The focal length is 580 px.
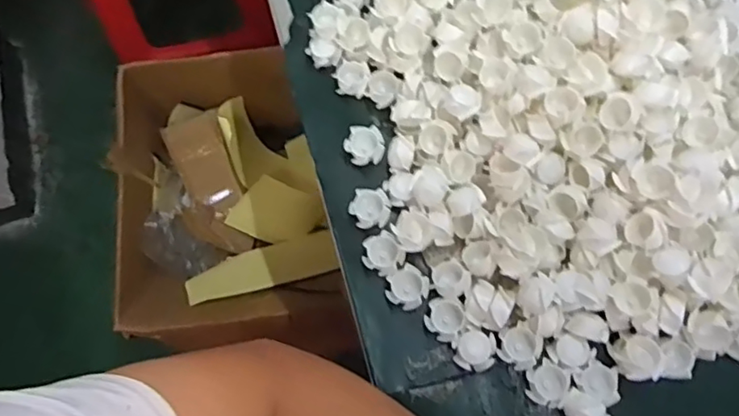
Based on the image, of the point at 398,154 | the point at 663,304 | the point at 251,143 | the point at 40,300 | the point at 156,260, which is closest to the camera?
the point at 663,304

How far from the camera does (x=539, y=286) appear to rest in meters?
0.422

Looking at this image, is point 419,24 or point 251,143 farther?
point 251,143

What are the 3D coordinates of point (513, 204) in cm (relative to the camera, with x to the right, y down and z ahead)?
(11.1, -0.3, 45.0)

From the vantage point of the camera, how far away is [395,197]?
47.2cm

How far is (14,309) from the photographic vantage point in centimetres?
122.5

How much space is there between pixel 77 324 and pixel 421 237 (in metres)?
1.006

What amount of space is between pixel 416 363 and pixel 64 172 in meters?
1.143

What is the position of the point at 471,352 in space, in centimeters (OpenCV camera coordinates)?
(7.5, 10.6, 42.8)

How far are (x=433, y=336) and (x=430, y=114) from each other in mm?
179

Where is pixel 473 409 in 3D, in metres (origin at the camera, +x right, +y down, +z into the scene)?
(0.077, 0.149, 0.433)

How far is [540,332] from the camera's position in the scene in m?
0.425

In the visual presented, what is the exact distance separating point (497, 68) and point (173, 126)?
0.738 m

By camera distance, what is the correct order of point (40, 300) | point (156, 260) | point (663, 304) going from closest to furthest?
1. point (663, 304)
2. point (156, 260)
3. point (40, 300)

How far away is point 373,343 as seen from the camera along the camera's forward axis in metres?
0.454

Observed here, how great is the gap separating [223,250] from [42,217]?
0.507 meters

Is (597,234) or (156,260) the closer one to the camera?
(597,234)

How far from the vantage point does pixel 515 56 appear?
18.27 inches

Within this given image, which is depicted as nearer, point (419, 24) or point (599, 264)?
point (599, 264)

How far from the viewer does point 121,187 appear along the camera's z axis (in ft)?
2.807

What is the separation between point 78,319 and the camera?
1.203m

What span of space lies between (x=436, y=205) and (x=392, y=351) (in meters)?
0.117

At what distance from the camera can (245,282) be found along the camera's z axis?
895 mm
